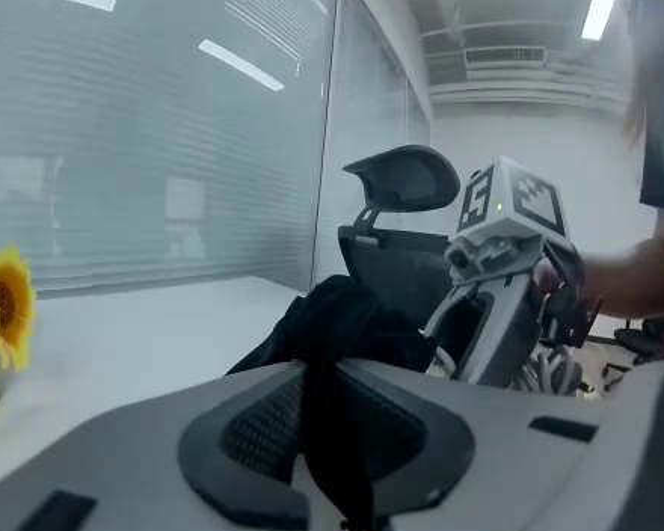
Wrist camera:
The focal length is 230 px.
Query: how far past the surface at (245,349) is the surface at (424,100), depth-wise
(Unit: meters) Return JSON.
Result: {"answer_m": 1.88}
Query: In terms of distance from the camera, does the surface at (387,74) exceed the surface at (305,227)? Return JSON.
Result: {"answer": true}
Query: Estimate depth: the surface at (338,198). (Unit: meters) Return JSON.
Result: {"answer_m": 0.98}
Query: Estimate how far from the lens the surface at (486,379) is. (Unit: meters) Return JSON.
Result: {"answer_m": 0.12}
